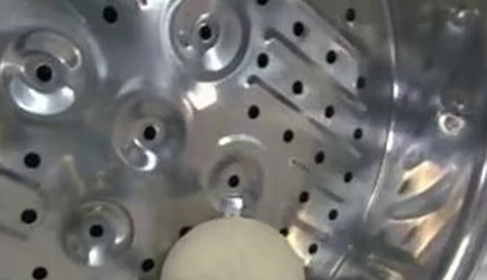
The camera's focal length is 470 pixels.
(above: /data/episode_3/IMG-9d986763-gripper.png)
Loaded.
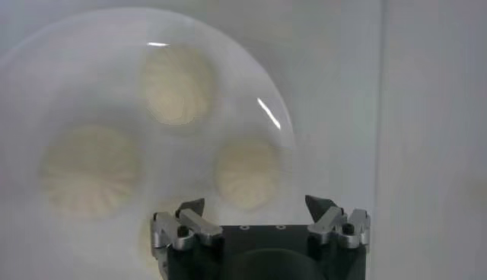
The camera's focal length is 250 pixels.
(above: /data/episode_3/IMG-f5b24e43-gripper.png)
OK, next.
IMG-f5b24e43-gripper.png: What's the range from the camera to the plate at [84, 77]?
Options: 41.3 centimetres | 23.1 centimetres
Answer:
23.1 centimetres
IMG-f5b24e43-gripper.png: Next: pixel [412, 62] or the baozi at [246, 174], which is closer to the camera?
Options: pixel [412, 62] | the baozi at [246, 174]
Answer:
the baozi at [246, 174]
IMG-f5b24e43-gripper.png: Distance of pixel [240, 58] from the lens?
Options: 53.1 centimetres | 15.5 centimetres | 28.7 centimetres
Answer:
28.7 centimetres
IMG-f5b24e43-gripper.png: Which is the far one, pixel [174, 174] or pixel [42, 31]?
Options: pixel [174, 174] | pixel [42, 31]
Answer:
pixel [174, 174]
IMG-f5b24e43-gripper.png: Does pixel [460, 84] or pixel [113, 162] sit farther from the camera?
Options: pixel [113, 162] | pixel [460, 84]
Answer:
pixel [460, 84]
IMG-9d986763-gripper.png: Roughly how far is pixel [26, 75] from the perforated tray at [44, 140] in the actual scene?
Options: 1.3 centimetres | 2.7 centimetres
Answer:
2.7 centimetres
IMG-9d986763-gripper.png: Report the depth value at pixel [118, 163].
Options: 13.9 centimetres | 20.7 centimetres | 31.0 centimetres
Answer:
20.7 centimetres
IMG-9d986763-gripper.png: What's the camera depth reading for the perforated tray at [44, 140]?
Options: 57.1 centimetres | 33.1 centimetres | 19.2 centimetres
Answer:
19.2 centimetres
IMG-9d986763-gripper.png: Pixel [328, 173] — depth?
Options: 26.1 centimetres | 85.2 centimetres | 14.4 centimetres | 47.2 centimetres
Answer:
26.1 centimetres
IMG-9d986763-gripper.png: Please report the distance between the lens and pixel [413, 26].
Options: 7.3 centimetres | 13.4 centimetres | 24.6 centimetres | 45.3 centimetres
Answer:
24.6 centimetres
